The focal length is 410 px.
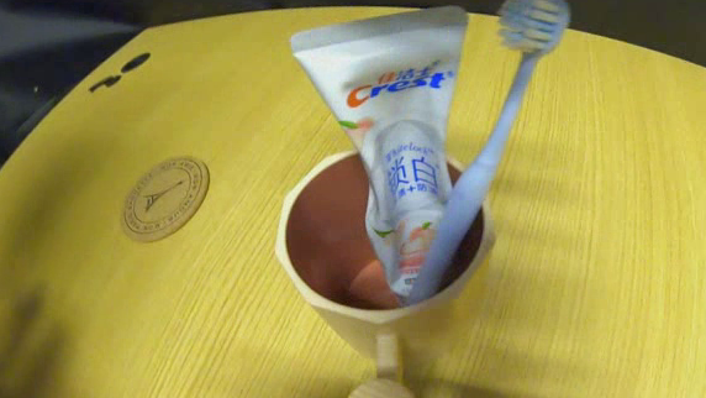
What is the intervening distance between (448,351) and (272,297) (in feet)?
0.36

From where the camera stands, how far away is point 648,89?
276 millimetres

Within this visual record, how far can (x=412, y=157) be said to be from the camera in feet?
0.43

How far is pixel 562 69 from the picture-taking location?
1.018 ft

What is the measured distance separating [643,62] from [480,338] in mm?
354

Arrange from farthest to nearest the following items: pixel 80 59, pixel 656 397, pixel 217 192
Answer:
pixel 80 59 → pixel 217 192 → pixel 656 397

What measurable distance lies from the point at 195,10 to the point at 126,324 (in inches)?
21.35

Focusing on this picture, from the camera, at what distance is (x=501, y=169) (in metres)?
0.25

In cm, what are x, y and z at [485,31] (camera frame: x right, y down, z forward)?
(13.2, -20.3, 36.7)

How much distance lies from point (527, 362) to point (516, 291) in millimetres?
46

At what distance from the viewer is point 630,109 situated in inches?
10.42

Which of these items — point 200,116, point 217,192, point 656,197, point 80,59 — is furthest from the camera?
point 80,59

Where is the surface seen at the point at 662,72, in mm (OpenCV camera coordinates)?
(301, -157, 290)

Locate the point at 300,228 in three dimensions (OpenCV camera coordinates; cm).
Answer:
(-2.0, 1.3, 15.4)

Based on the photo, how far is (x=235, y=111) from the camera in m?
0.37

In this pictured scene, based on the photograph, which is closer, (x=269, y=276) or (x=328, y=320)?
(x=328, y=320)

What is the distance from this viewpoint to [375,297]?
199 mm

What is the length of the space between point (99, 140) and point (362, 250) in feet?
1.33

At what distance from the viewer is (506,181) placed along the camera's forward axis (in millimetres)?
246

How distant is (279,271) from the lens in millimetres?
242

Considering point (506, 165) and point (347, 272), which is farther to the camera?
point (506, 165)

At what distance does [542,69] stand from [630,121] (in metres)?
0.10

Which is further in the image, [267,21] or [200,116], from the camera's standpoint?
[267,21]
